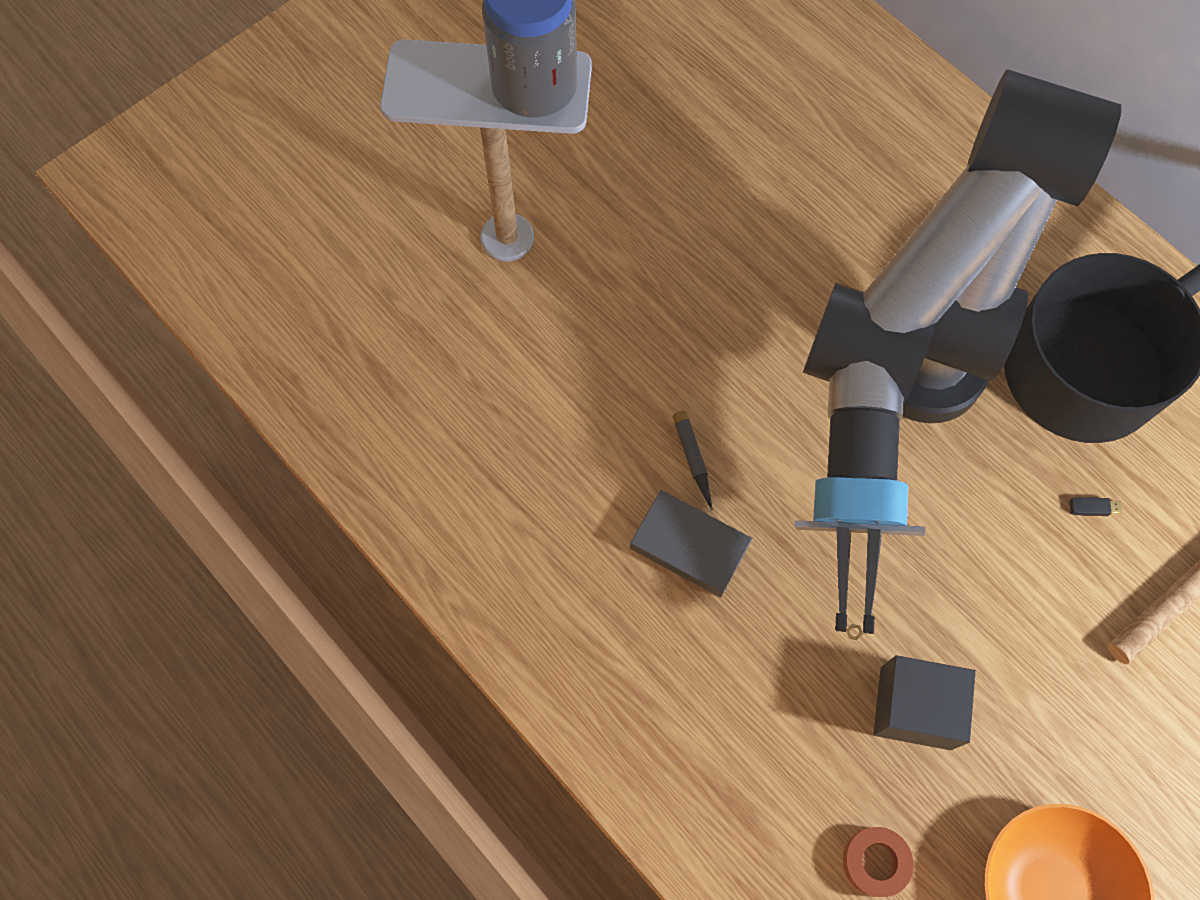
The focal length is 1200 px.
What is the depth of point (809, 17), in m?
1.411
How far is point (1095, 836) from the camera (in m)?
1.072
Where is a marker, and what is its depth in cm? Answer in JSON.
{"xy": [692, 453], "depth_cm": 120.3}
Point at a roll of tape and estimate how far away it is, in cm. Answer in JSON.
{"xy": [896, 852], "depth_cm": 106.8}
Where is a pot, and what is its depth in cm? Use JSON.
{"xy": [1105, 347], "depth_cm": 125.8}
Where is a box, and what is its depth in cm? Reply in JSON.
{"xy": [925, 703], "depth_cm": 107.0}
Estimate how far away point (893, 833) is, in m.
1.073
